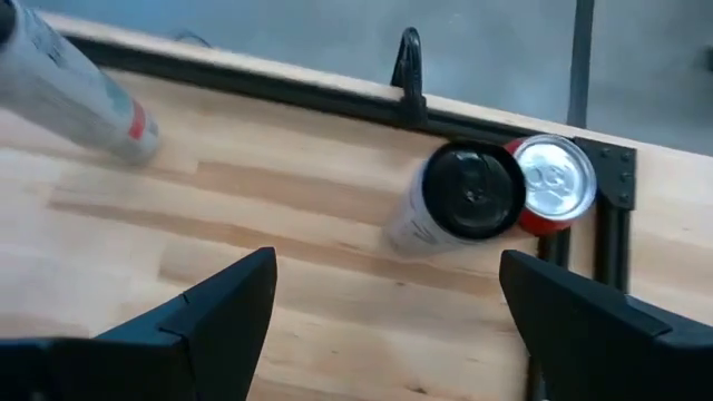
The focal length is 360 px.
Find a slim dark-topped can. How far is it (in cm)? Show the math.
Pixel: (461, 205)
Endpoints: (440, 148), (464, 245)
Size in the image = √((464 - 440)² + (245 - 148)²) = 100 px
True size ≈ 5.1 cm
Distance from the camera = focal length · true size / size in the image = 360 · 5.1 / 100 = 18.4 cm
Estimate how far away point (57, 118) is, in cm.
23.4
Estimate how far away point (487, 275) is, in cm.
32.9
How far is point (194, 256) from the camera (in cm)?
31.7
